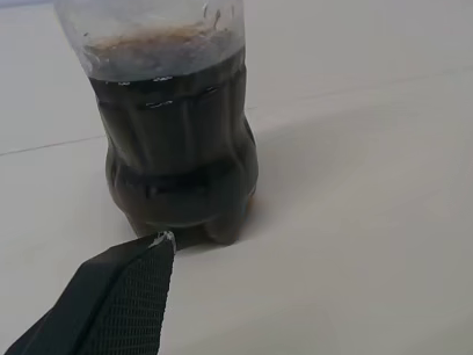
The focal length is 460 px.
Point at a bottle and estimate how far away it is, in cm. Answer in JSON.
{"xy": [180, 138], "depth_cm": 17.2}
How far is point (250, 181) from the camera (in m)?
0.206
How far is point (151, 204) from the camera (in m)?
0.185
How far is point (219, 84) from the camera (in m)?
0.168
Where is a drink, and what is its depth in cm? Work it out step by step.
Position in the image: (182, 165)
Edge pixels: (163, 37), (185, 227)
Size in pixels = sqrt((185 - 163)^2 + (227 - 37)^2) = 191 px
True size: about 7.6 cm
Distance = focal length * true size / size in pixels = 460 * 7.6 / 191 = 18.3 cm
